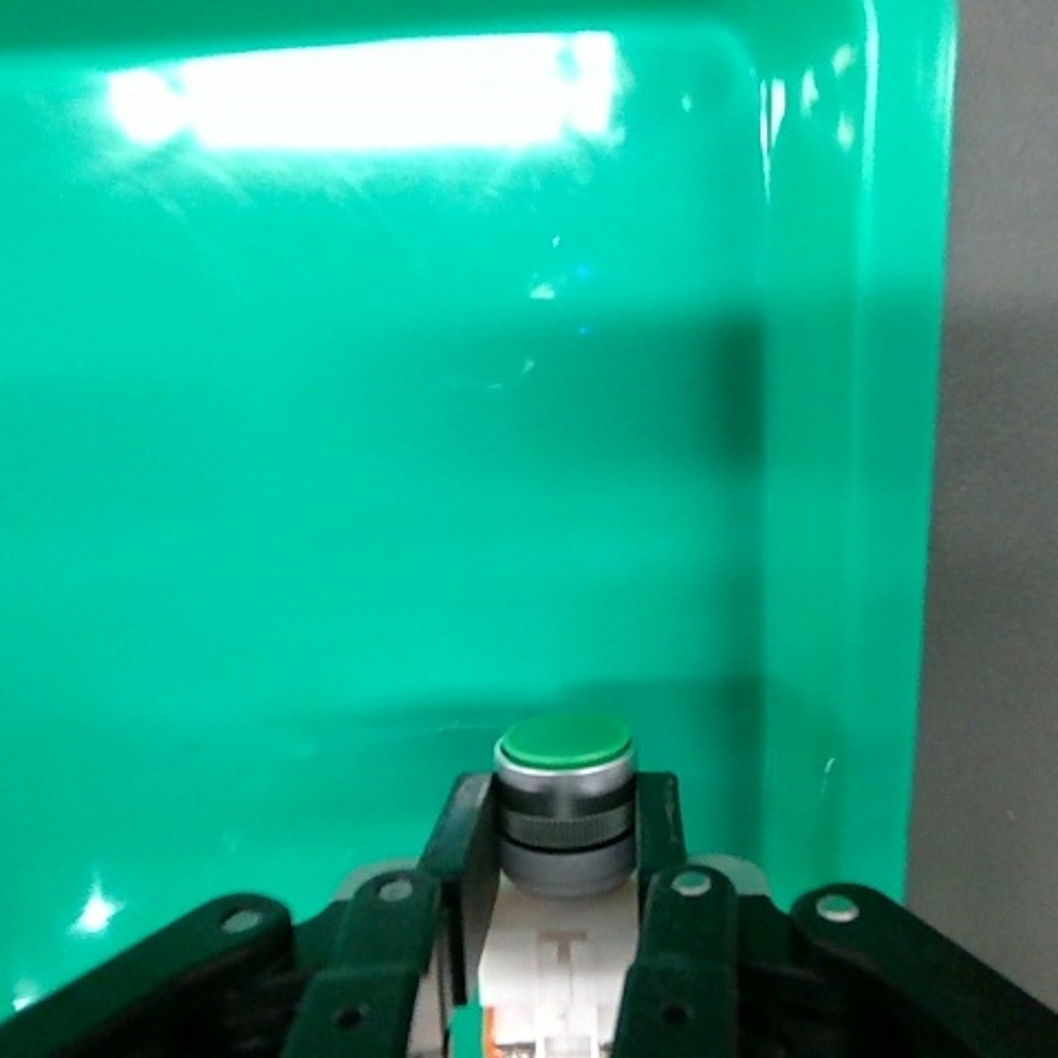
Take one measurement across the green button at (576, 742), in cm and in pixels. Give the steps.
Physical span ≈ 2.3 cm
Opposite edges: (501, 742), (631, 742)
Span in the image = 631 - 501 = 130 px
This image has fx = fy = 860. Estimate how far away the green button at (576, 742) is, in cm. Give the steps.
Distance from the camera = focal length * physical span / span in the image = 860 * 2.3 / 130 = 15.2 cm
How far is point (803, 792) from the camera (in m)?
0.18
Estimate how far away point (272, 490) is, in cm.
17.6
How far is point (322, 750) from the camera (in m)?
0.20
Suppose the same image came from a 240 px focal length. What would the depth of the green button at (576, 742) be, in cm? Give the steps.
Distance from the camera = focal length * physical span / span in the image = 240 * 2.3 / 130 = 4.2 cm
